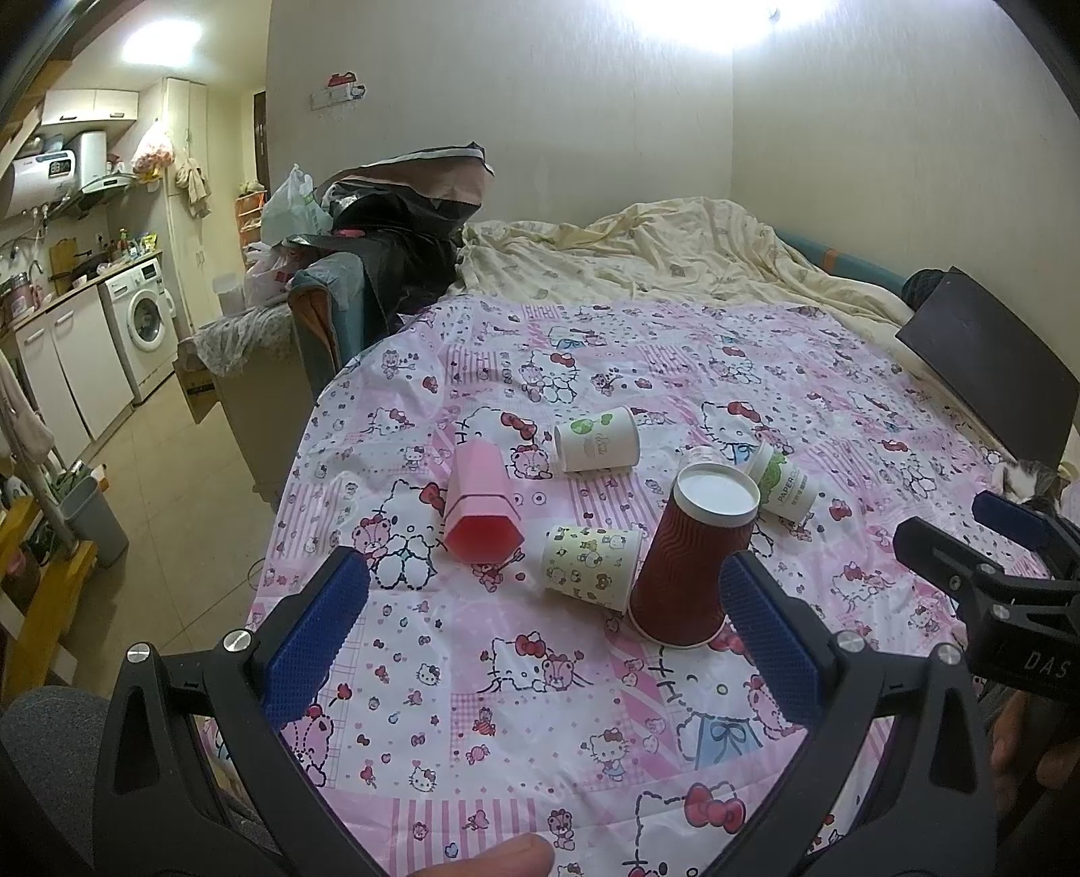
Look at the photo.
Prompt: If the red ribbed paper cup located at (710, 513) were knocked straight sideways toward the farther of the photo's left and right edges, which edge would it head for, left or right? Answer in JSON.
Response: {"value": "left"}

Prompt: Suppose a light puff of air blows the red ribbed paper cup located at (710, 513) slightly toward the camera's left. Do the red ribbed paper cup located at (710, 513) and the pink cup located at (481, 519) end up closer together or further apart? Answer in JSON.
Response: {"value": "closer together"}

